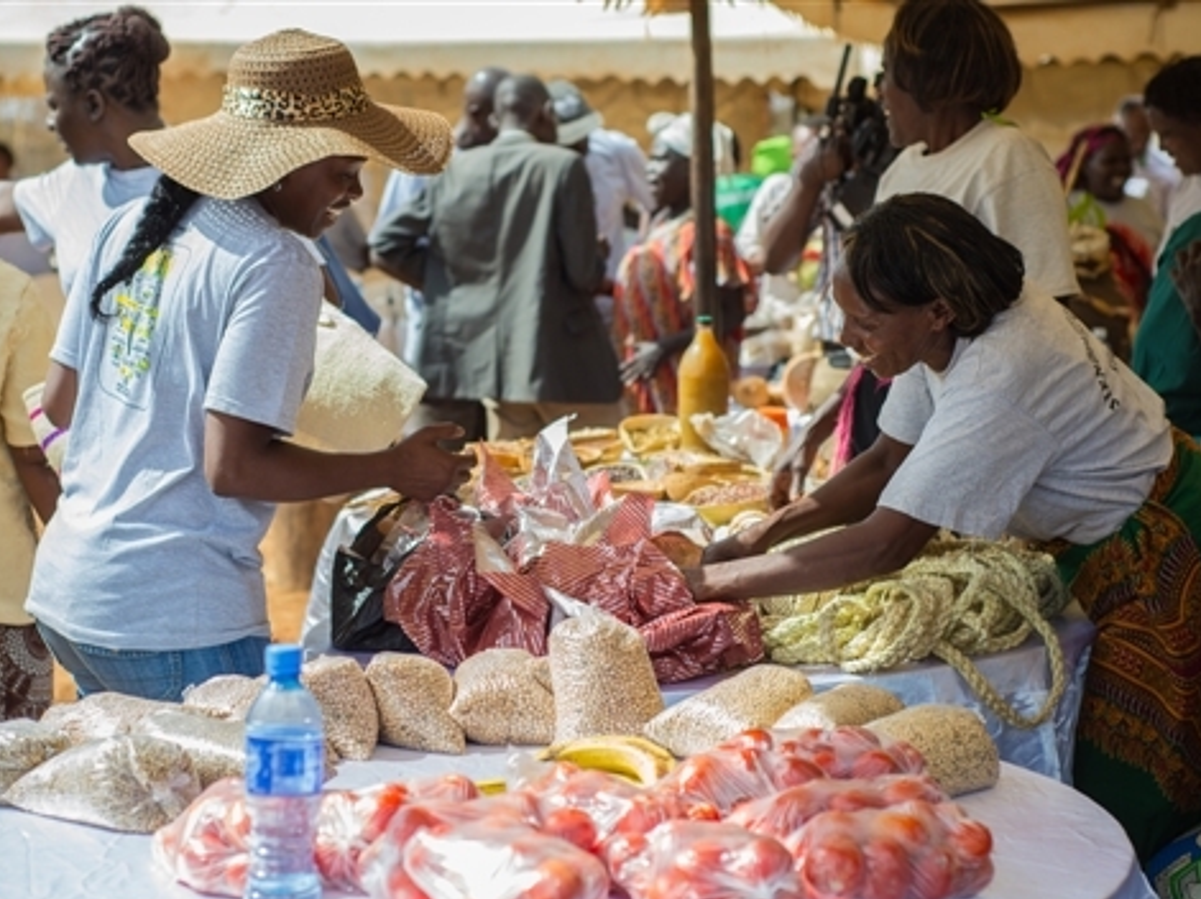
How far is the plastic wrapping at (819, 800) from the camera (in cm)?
226.9
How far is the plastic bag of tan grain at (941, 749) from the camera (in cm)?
262.3
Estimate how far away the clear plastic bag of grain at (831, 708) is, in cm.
277.9
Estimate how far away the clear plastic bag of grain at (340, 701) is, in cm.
278.7
